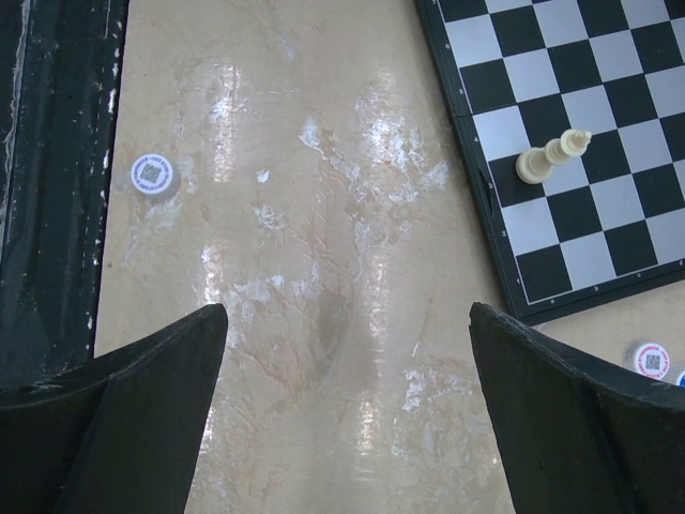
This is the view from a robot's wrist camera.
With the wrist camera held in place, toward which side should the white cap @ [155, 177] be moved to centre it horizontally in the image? right
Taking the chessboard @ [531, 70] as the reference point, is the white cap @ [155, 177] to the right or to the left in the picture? left
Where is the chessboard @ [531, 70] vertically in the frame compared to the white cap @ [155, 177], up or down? up
